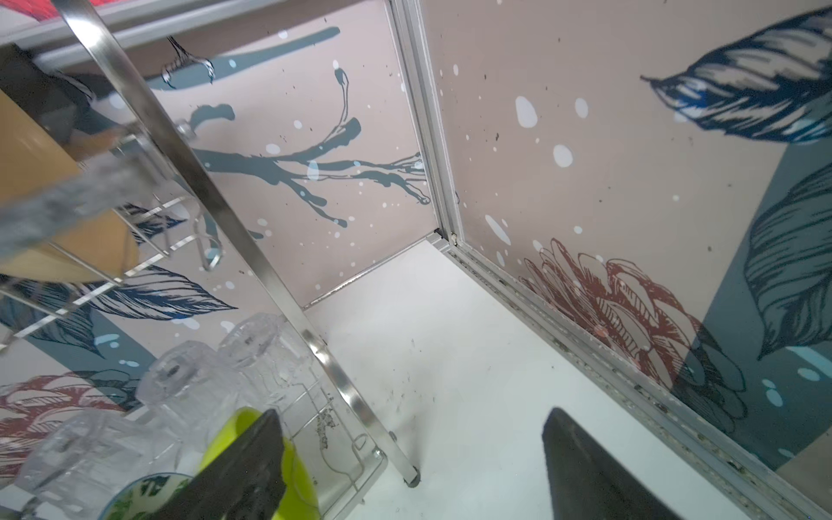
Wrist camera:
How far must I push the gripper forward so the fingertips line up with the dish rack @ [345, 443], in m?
Approx. 0.153 metres.
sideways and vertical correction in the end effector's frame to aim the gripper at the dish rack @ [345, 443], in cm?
Left by 7.9 centimetres / down by 25.1 centimetres.
